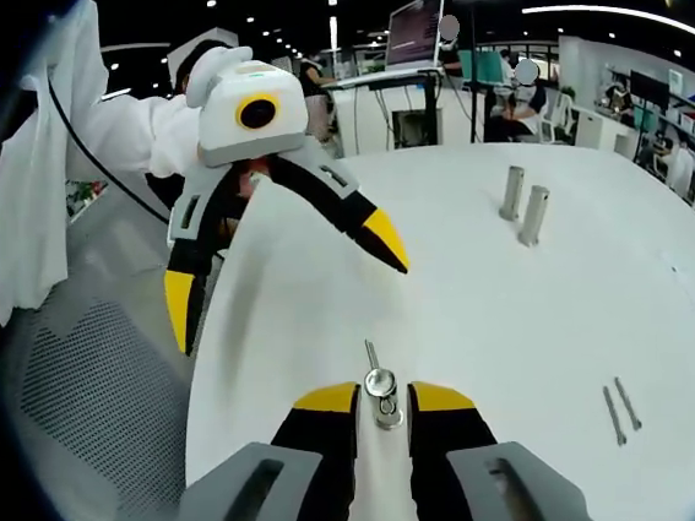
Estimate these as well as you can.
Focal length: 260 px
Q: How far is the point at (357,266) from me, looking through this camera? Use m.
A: 0.250
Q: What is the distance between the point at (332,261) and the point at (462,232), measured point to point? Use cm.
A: 14.4
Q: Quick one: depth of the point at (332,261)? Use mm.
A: 262
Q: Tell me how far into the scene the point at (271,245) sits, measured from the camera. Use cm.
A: 30.6
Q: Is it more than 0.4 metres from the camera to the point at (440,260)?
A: no
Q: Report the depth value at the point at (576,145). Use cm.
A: 201.6
